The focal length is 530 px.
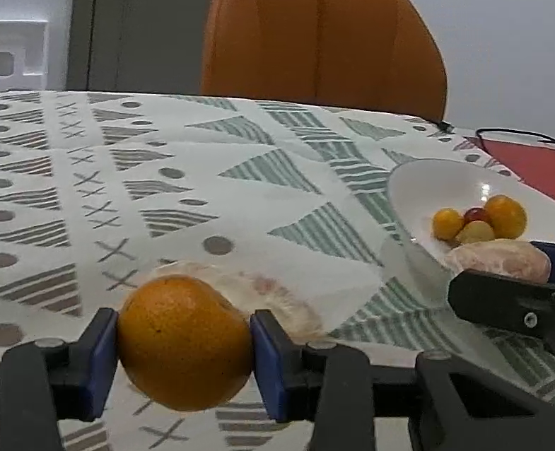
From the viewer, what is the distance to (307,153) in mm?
455

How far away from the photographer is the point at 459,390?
0.305ft

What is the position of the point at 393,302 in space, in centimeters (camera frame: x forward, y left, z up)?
(30.6, -7.0, -4.6)

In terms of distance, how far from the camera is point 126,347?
0.130m

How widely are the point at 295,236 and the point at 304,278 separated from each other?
0.040 metres

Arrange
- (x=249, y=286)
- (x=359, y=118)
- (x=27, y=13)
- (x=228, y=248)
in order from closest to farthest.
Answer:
(x=249, y=286) < (x=228, y=248) < (x=359, y=118) < (x=27, y=13)

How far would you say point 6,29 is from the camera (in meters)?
1.369

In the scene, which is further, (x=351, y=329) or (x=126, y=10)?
(x=126, y=10)

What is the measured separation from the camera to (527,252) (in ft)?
0.665

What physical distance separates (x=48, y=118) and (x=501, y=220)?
0.381m

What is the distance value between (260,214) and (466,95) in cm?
105.7

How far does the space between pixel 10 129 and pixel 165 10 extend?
1.335 metres

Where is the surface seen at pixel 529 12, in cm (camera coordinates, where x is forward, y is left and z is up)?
(100.9, -58.0, 45.5)

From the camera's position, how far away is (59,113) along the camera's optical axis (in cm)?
42.6

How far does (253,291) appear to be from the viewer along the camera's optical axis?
26.0cm

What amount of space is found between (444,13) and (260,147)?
1065mm

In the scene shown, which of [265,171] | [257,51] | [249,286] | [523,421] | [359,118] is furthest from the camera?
[257,51]

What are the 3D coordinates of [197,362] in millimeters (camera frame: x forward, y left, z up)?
(127, 19, -34)

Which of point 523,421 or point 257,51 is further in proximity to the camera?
point 257,51

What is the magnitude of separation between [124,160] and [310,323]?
208 mm

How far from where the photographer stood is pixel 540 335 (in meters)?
0.151

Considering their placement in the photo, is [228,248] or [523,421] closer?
[523,421]

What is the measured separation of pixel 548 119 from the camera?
1.005m
